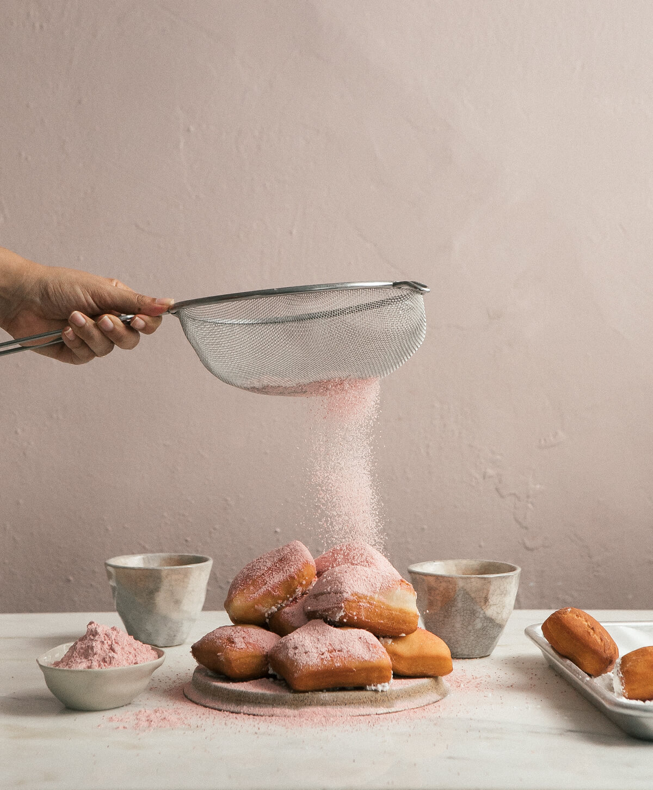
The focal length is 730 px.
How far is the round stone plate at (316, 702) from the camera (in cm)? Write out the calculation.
Opposite edges: (183, 687), (438, 700)
Actual span ≈ 23.8 cm
Span in the image = √((438 - 183)² + (700 - 687)²) = 255 px
Depth = focal length × actual span / span in the image = 730 × 23.8 / 255 = 68.1 cm
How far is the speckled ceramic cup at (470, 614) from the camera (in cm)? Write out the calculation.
Opposite edges: (407, 570), (520, 570)
Actual span ≈ 13.2 cm
Span in the image = 520 - 407 = 113 px
Depth = focal length × actual span / span in the image = 730 × 13.2 / 113 = 85.3 cm
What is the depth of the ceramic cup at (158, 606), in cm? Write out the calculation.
Opposite edges: (105, 564), (212, 564)
Actual span ≈ 13.1 cm
Span in the image = 212 - 105 = 107 px
Depth = focal length × actual span / span in the image = 730 × 13.1 / 107 = 89.4 cm
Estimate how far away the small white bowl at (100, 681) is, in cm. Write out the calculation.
Opposite edges: (38, 656), (162, 664)
Actual span ≈ 11.4 cm
Span in the image = √((162 - 38)² + (664 - 656)²) = 124 px
Depth = focal length × actual span / span in the image = 730 × 11.4 / 124 = 67.1 cm
